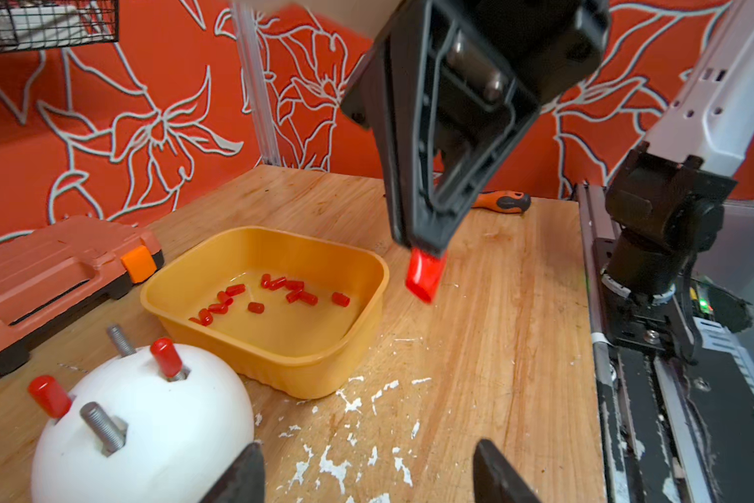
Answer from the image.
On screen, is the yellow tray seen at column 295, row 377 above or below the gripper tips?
Above.

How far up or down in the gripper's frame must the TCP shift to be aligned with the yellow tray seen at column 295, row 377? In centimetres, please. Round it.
Down by 11 cm.

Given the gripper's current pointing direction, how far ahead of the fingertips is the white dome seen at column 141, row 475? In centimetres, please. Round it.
4 cm.

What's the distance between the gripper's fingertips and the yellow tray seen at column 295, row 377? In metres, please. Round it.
0.19 m.

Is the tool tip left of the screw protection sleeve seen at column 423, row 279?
Yes.

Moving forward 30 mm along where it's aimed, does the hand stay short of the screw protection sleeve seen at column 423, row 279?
Yes.

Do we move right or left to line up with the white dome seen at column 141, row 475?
Left.

